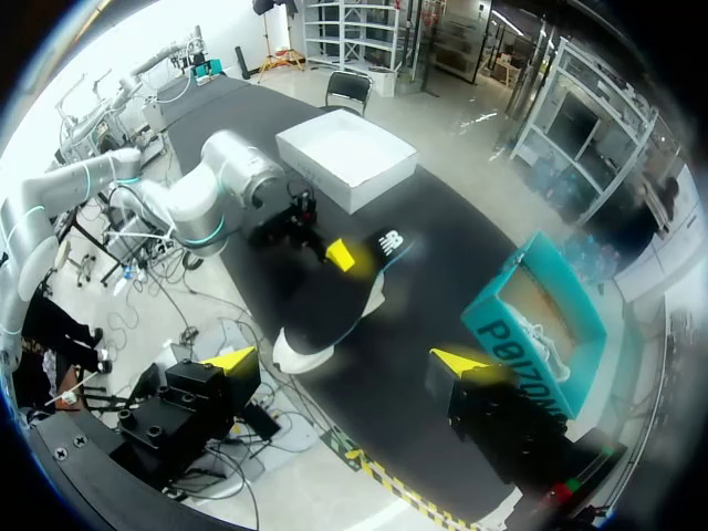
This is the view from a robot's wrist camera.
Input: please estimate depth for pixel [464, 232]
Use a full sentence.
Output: From the viewpoint of this photo, pixel [464, 232] is 62.0 cm away.
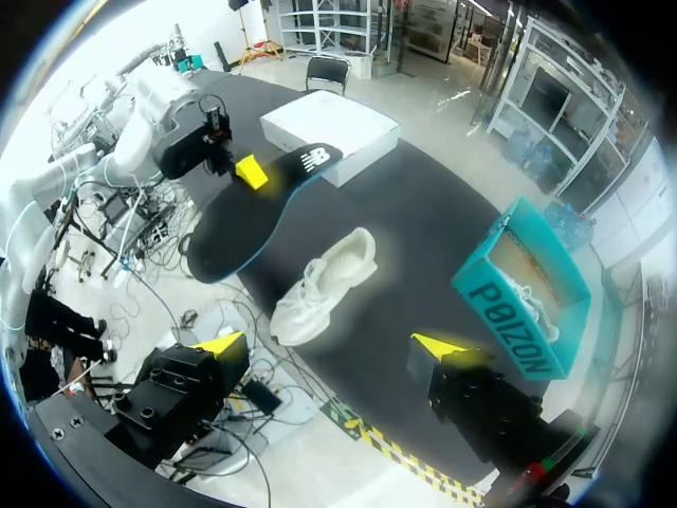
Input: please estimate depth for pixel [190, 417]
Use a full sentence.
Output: From the viewpoint of this photo, pixel [190, 417] is 4.7 cm away.
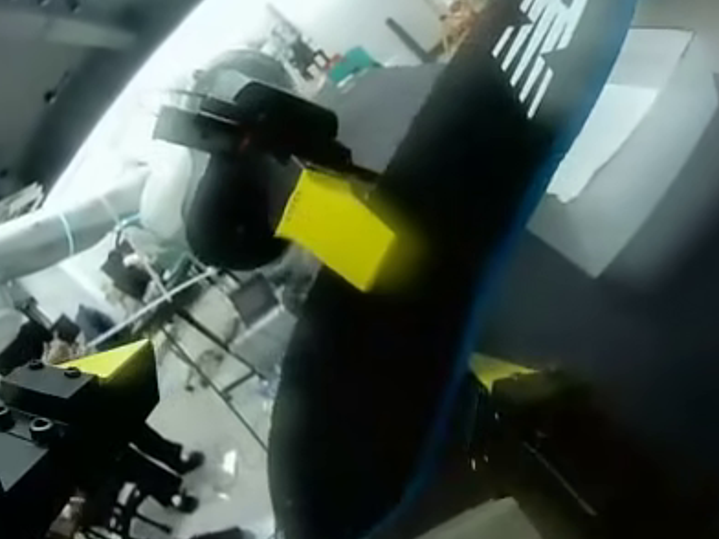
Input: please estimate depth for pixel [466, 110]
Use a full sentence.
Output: From the viewpoint of this photo, pixel [466, 110] is 10.3 cm away.
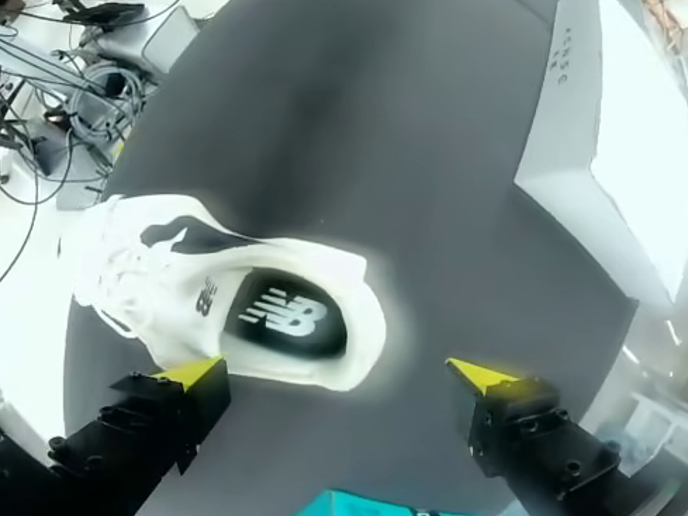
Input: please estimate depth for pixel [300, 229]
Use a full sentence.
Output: From the viewpoint of this photo, pixel [300, 229] is 24.3 cm away.
